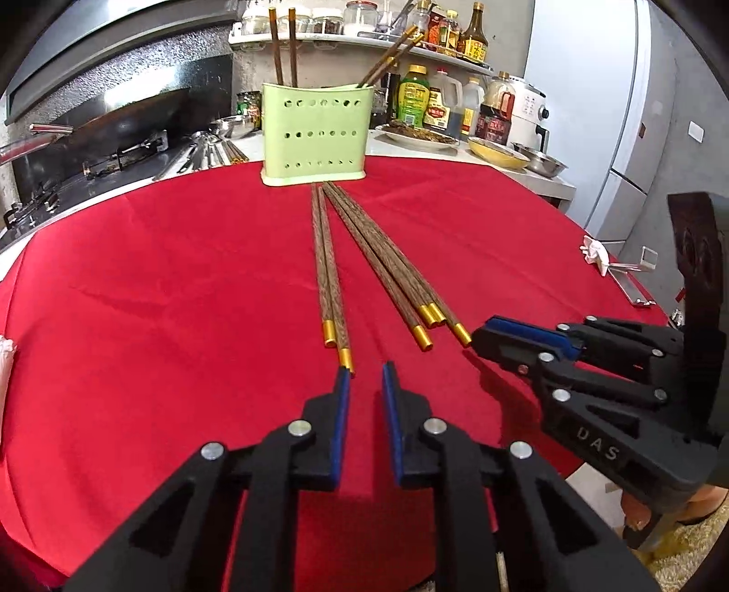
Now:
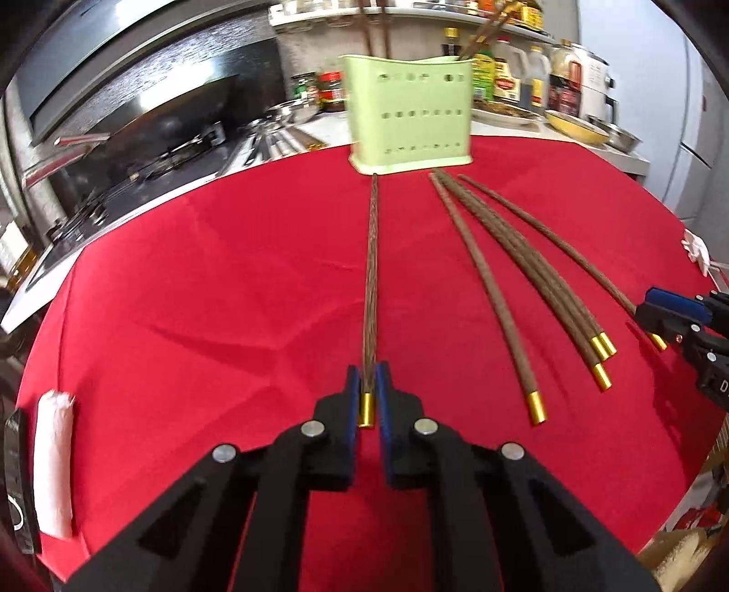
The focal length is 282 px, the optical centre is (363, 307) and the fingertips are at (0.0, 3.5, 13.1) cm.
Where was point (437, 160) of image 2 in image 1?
[330, 174]
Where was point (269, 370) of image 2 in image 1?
[159, 318]
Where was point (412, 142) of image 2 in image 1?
[309, 159]
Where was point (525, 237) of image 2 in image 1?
[381, 232]
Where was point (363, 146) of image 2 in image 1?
[267, 161]
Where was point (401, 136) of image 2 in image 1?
[300, 153]
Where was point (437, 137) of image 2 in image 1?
[332, 155]
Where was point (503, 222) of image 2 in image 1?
[364, 221]
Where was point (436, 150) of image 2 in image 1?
[330, 166]
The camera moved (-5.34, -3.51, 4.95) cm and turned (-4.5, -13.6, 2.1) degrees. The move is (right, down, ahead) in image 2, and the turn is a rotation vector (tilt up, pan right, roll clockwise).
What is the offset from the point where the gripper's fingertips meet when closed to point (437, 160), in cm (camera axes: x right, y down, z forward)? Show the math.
Match in image 1: (330, 174)
Lens distortion: too large to triangulate
Estimated depth ≈ 28.2 cm
Right of the camera ≈ 8.4 cm
Down from the camera ≈ -16.8 cm
From the fingertips = (right, down, depth) - fingertips = (8.4, -16.8, 28.2) - (0.0, 3.5, 13.1) = (8.4, -20.3, 15.1) cm
Would closing now pinch that exact spot? no
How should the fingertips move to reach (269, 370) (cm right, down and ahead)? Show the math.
Match in image 1: (159, 318)
Lens distortion: large, but it has little effect on this depth
Corrected for the turn = (159, 318) rotated by (4.5, 13.6, -2.1) degrees = (248, 301)
Disparity in y = 301 - 370 = -69 px
Pixels from centre = 301 - 307 = -6 px
Depth = (focal length × move down - pixels from centre × move ahead) / disparity = (282 × (-3.51) - (-6) × 4.95) / (-69) = (-989.82 - (-29.7)) / (-69) = -960.12 / (-69) = 13.9 cm
Right of the camera ≈ -4.9 cm
Down from the camera ≈ 3.3 cm
From the fingertips = (right, down, depth) - fingertips = (-4.9, 3.3, 13.9) - (0.0, 3.5, 13.1) = (-4.9, -0.2, 0.8) cm
Would closing now pinch that exact spot? maybe
